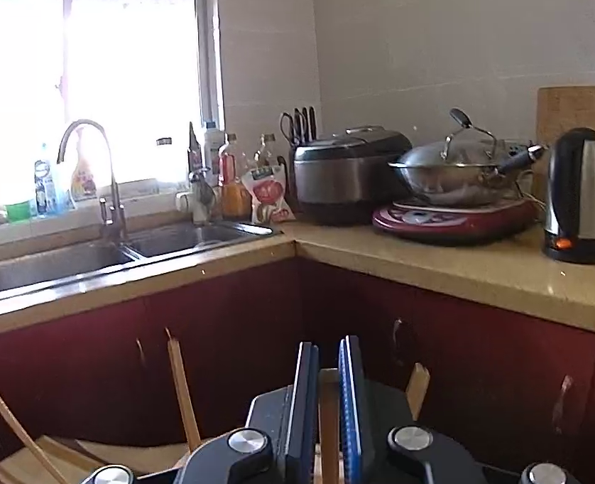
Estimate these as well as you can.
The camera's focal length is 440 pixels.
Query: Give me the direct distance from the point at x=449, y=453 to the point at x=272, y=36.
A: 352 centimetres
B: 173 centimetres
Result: B
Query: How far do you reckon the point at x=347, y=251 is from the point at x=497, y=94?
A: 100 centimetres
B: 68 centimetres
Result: B
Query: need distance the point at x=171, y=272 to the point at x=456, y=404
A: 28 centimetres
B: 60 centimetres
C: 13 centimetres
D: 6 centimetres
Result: B
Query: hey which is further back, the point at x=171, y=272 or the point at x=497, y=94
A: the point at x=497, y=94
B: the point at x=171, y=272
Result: A
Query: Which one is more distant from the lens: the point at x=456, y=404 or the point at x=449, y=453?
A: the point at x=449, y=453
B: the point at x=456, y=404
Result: B
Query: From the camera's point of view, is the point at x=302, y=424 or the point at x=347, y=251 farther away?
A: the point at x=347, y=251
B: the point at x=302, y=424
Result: A
